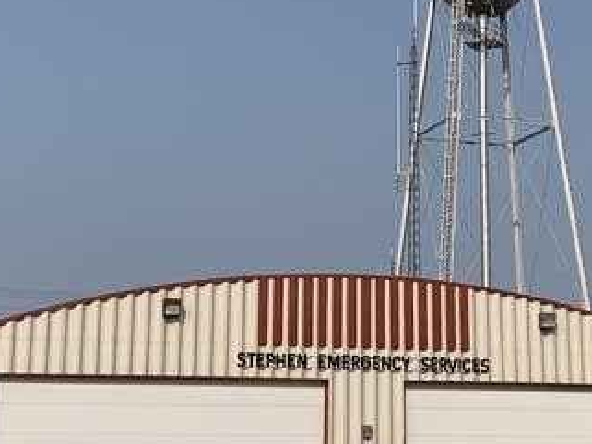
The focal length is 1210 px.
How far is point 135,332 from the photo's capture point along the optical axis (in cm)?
2538

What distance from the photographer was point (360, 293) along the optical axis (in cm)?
2687

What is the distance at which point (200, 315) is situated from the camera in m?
25.8

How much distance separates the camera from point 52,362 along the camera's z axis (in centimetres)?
2483

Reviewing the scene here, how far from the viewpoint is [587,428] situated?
2793 centimetres

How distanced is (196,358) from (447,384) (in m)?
5.71

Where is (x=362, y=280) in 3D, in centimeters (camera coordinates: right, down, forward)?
(149, 132, 2697)

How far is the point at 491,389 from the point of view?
90.0 feet

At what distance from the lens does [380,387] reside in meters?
26.6

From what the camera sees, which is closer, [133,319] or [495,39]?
[133,319]

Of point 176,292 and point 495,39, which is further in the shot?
point 495,39

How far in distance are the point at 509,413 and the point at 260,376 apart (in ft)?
19.3

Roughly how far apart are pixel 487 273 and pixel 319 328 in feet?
41.4

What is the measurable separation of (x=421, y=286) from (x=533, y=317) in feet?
9.36

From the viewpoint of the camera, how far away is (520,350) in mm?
27604

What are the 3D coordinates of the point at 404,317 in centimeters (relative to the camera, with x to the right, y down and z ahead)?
(244, 215, 2700)

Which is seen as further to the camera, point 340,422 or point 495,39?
point 495,39

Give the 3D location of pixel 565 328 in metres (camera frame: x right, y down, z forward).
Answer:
(6.27, 2.49, 27.97)

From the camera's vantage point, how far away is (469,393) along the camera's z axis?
2730cm

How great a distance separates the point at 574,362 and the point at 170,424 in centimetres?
945

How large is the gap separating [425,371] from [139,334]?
6401mm
